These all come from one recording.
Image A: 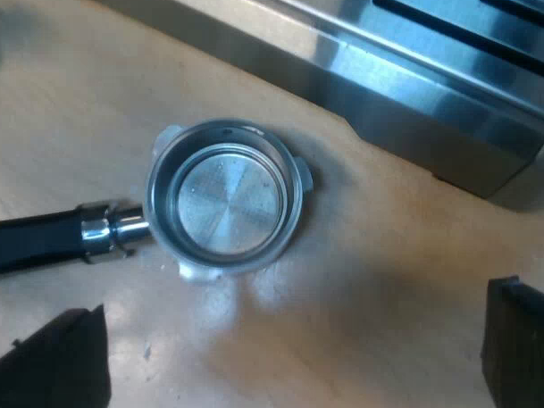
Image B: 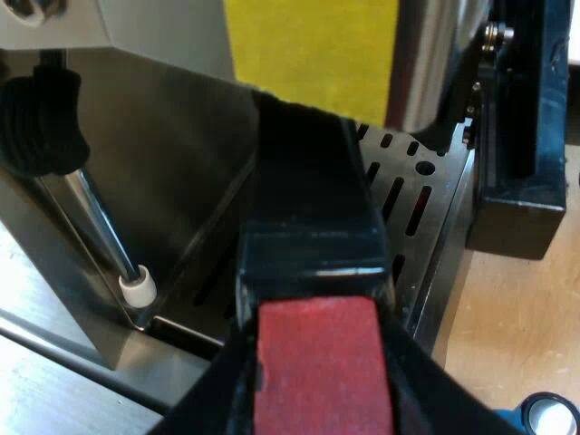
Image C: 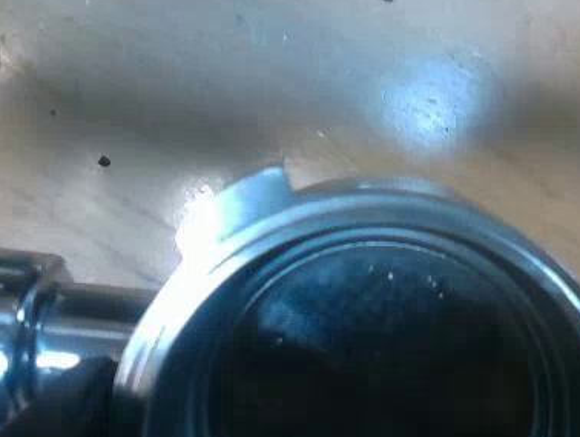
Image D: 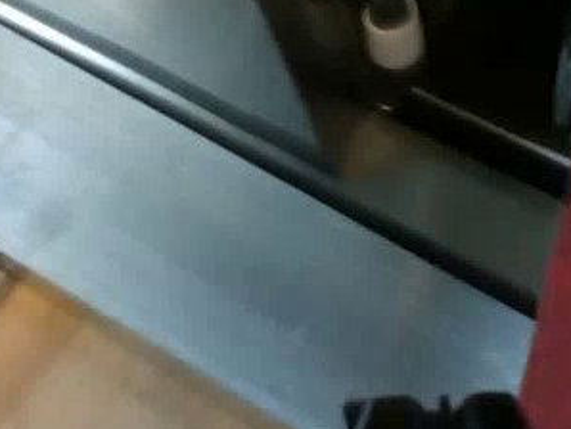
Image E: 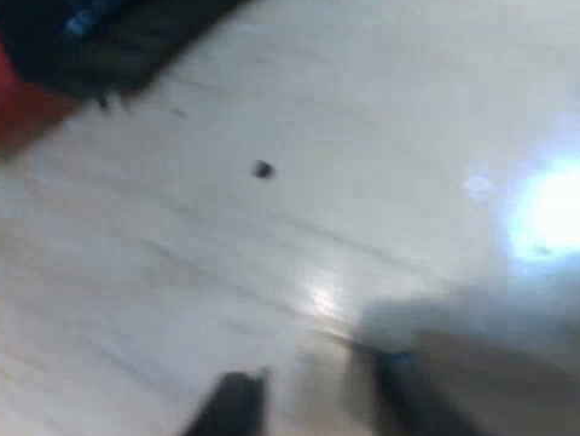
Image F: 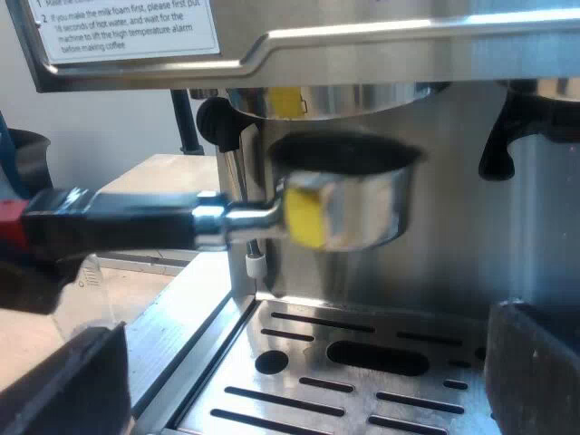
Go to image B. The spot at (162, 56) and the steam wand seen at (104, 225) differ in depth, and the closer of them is the spot at (162, 56).
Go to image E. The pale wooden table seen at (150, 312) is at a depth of 16 cm.
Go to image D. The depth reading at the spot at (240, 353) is 27 cm.
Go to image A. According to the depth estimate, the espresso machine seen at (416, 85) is 19 cm from the camera.
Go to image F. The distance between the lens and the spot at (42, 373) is 8 cm.
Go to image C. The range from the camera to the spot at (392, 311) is 12 cm.
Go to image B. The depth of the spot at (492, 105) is 14 cm.
